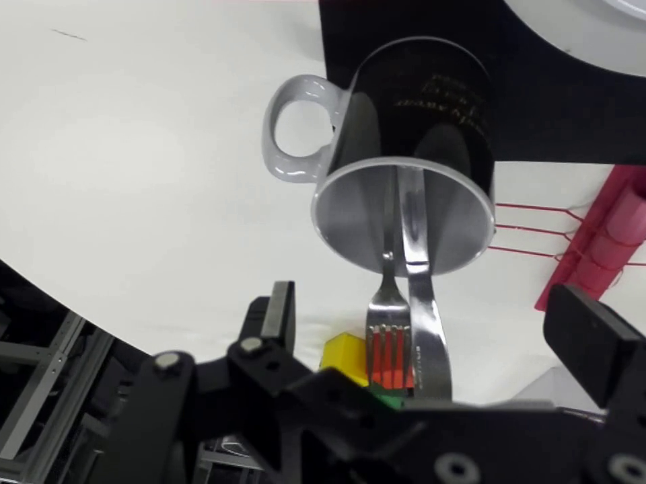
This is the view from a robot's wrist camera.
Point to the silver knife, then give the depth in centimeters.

<428, 336>, 23.3 cm

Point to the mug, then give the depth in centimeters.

<426, 108>, 21.0 cm

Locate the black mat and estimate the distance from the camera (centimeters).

<591, 128>, 27.5 cm

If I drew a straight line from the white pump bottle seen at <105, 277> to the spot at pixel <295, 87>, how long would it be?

can't see any white pump bottle

